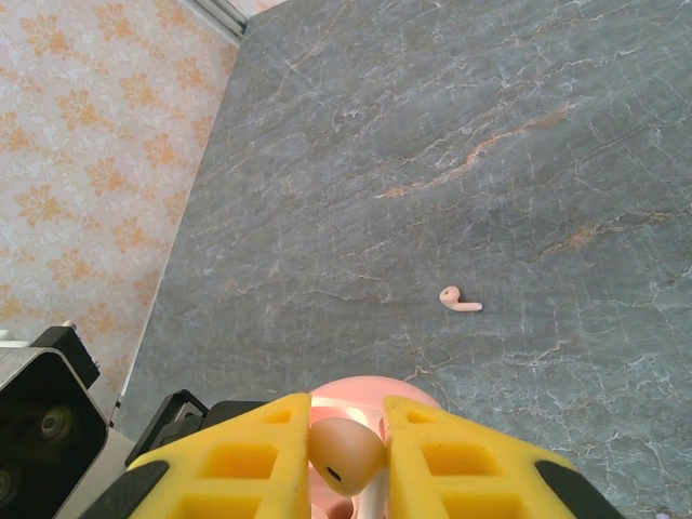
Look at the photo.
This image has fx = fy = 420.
Which has the lower depth value, the case at (x=362, y=390) or the earbud at (x=344, y=452)?
(1) the case
(2) the earbud
-> 2
For this image, determine the depth of the spot at pixel (x=436, y=193).
(1) 64 centimetres
(2) 37 centimetres
-> 2
What is the distance between the camera and the spot at pixel (x=52, y=109)?
(1) 37 centimetres
(2) 57 centimetres
-> 2
